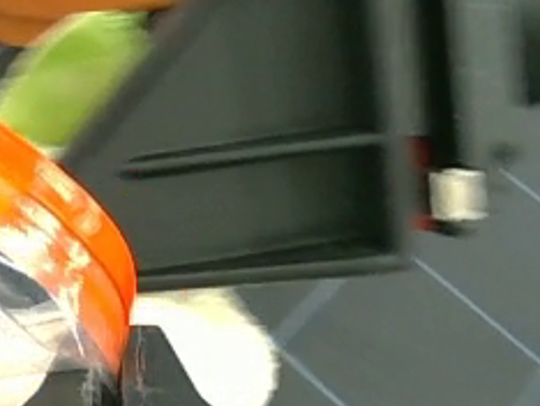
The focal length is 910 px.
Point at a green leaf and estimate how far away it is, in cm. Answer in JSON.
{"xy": [70, 72], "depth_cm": 17.4}
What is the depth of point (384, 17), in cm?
15.5
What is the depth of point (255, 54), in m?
0.17
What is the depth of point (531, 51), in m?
0.17
